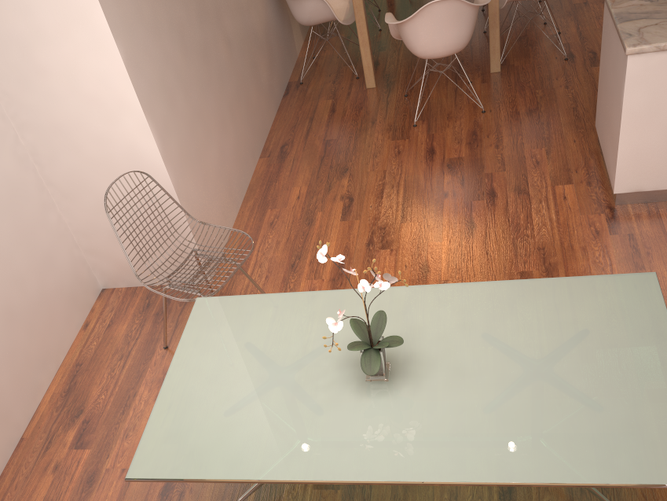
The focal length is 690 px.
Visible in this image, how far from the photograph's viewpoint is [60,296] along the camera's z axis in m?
3.78

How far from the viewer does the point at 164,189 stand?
3.49 meters

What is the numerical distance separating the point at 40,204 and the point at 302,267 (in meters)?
1.44

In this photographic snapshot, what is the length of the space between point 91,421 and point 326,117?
2987 mm

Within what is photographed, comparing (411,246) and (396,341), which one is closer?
(396,341)

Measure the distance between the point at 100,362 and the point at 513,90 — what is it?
343 centimetres

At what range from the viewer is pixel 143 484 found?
297 cm

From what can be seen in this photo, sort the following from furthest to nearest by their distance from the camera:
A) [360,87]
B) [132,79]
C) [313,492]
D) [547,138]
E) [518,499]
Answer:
[360,87] → [547,138] → [132,79] → [313,492] → [518,499]

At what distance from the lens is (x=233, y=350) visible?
273 cm

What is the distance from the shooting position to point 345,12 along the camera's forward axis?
5.74 meters

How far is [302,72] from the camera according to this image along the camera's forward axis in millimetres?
5917

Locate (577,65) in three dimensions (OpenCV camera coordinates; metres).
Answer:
(1.78, -1.33, 5.27)

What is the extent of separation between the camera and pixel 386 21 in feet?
15.4

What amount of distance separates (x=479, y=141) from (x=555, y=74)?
100cm

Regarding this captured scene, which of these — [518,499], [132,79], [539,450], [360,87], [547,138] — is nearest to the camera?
[539,450]

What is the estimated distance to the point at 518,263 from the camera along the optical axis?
3.67 metres

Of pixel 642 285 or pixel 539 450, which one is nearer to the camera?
pixel 539 450

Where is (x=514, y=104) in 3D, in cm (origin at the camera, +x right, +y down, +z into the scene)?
(126, -100, 499)

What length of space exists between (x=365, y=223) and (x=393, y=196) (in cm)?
30

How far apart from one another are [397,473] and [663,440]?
0.81m

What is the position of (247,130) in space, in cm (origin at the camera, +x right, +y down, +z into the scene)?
(-60, -81, 488)

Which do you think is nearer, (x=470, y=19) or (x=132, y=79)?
(x=132, y=79)

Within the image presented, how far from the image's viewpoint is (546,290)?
267cm
